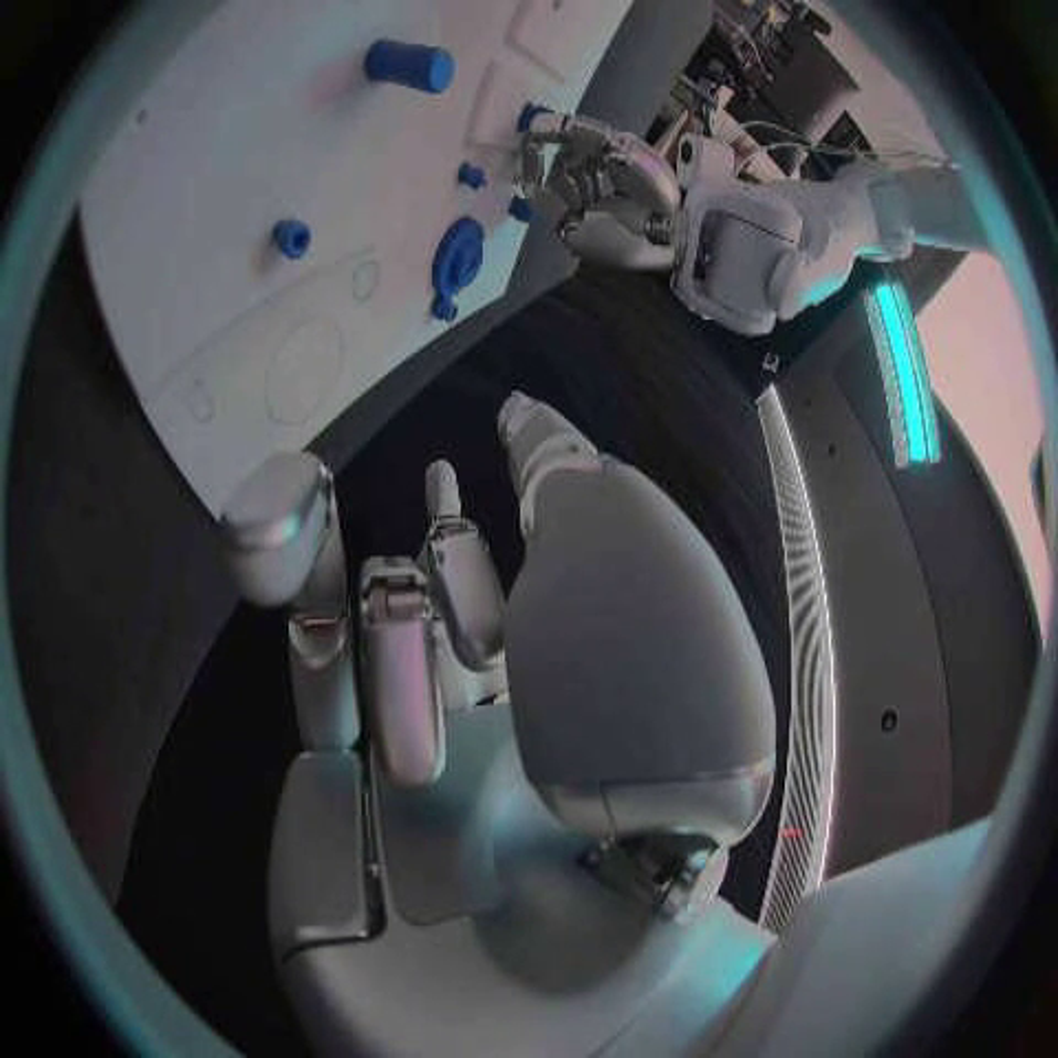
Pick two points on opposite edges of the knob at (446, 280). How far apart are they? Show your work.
Actual size ≈ 7.8 cm
Endpoints: (431, 312), (476, 222)
Size in the image = sqrt((476 - 431)^2 + (312 - 222)^2) = 101 px
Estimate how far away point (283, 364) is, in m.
0.129
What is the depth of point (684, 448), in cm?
118.5
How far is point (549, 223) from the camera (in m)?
0.345
